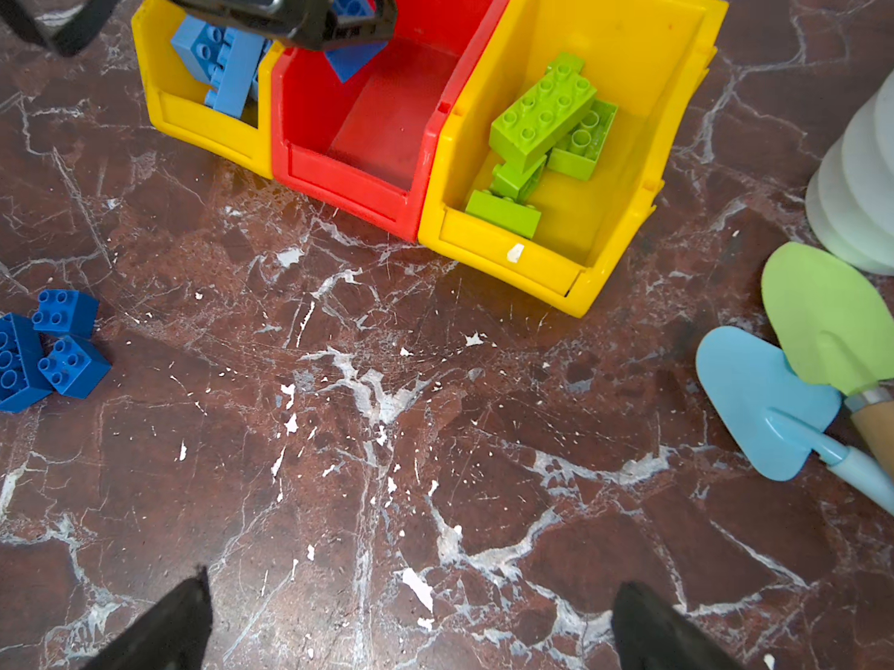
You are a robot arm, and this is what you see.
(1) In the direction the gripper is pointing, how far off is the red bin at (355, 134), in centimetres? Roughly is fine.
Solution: 32 centimetres.
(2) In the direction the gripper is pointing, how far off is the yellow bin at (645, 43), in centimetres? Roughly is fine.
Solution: 26 centimetres.
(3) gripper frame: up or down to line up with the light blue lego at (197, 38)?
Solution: For pointing at the light blue lego at (197, 38), the required vertical shift in the gripper's own frame is up.
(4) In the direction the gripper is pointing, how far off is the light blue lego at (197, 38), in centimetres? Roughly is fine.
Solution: 32 centimetres.
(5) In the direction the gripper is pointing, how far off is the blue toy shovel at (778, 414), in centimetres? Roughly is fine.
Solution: 15 centimetres.
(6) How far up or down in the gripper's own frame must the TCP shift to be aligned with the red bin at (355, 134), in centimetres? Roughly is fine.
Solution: The up/down offset of the red bin at (355, 134) from the tool axis, in the gripper's own frame, is 9 centimetres up.
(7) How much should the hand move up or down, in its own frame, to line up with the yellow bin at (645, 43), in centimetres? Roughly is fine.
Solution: The gripper's vertical error to the yellow bin at (645, 43), expressed in its own frame, is 14 centimetres up.
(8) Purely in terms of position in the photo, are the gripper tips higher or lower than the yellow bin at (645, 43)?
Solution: In the photo, the gripper tips appear lower than the yellow bin at (645, 43).
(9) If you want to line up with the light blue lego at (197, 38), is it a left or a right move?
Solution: The light blue lego at (197, 38)? left.
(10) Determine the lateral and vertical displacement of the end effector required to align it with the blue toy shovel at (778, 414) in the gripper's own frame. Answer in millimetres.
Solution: It's 232 millimetres to the right and 51 millimetres down in the gripper's frame.
